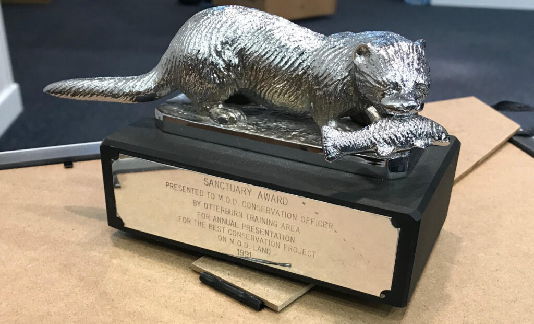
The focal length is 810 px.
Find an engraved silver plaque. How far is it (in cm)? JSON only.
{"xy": [258, 223], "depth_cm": 54.2}
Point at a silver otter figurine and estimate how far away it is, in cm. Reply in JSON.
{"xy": [281, 77], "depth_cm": 55.5}
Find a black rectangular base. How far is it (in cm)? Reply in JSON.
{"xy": [292, 185], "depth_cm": 52.5}
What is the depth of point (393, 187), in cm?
52.4
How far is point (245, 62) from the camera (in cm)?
56.1
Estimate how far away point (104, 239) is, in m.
0.607
